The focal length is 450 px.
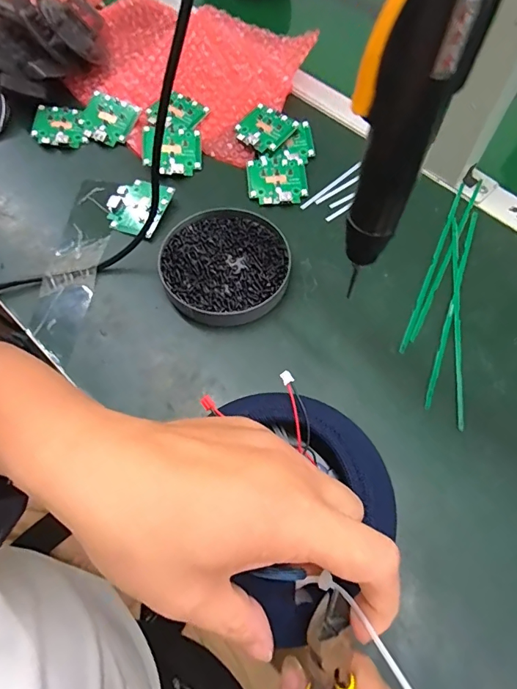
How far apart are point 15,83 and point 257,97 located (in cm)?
25.7

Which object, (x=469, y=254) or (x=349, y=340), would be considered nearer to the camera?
(x=349, y=340)

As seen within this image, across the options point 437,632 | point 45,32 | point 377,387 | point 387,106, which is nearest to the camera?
point 387,106

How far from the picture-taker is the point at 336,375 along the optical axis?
14.05 inches

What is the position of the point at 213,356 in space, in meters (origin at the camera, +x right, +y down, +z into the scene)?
(-0.037, 0.010, 0.371)

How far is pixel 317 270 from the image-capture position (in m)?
0.41

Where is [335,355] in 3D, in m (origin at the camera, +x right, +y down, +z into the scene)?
(0.063, 0.009, 0.365)

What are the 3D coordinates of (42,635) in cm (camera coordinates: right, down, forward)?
(-14.4, 19.4, 30.4)

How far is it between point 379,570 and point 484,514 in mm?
181

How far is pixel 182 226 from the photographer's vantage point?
0.41 metres

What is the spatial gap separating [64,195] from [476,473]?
44.7 centimetres

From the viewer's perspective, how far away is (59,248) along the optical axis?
1.370ft

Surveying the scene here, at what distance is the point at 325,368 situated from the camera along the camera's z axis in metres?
0.36

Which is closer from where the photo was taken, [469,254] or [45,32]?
[469,254]

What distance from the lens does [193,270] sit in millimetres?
385

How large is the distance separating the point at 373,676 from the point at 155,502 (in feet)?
0.49

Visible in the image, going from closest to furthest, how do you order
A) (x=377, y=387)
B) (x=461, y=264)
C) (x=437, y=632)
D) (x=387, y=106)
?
(x=387, y=106) → (x=437, y=632) → (x=377, y=387) → (x=461, y=264)

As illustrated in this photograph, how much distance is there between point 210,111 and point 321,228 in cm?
18.8

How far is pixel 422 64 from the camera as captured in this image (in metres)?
0.18

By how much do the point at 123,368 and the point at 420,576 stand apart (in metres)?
0.26

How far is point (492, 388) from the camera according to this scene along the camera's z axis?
35.3 cm

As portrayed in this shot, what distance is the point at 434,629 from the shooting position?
0.929 ft

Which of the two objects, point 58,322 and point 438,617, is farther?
point 58,322
